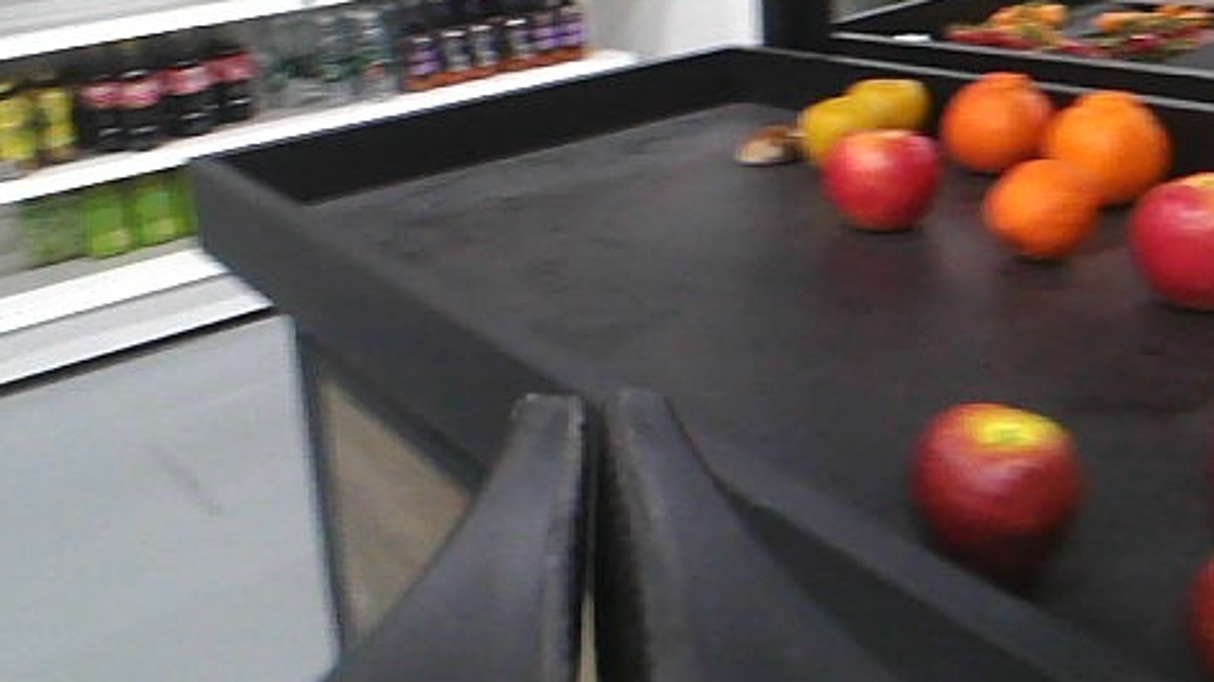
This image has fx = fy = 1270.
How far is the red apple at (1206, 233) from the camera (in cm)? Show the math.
True size ≈ 9.0 cm
Edge pixels: (1206, 173), (1206, 310)
Size in pixels = 310 - 173 = 137 px
Distance = focal length × true size / size in pixels = 1270 × 9.0 / 137 = 83.4 cm
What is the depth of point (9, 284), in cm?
286.0
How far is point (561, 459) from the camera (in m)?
0.101
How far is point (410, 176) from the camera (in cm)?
138.6
